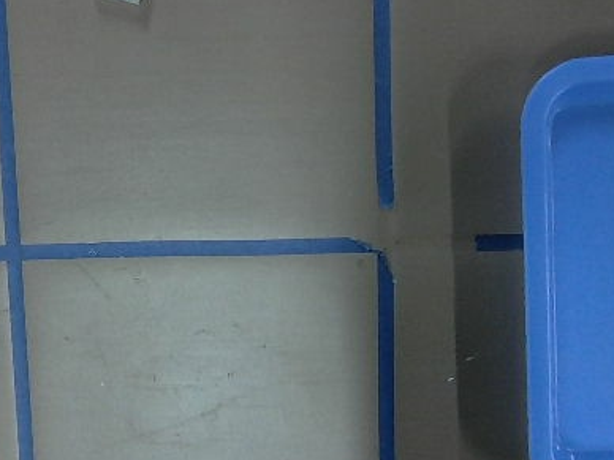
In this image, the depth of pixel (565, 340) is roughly 47 cm.
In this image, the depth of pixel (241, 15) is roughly 45 cm.
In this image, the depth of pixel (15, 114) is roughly 47 cm.
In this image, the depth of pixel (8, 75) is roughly 46 cm.
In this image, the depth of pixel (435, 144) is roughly 46 cm.
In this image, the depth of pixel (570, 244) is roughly 46 cm.
